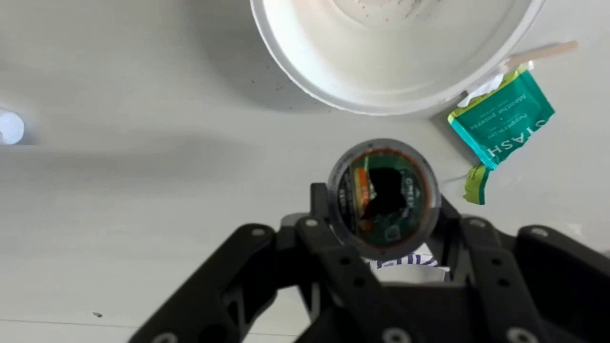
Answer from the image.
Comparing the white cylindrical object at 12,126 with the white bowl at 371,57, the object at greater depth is the white cylindrical object.
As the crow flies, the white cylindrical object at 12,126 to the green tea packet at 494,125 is 39.1 centimetres.
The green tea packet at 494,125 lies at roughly 27.8 centimetres from the camera.
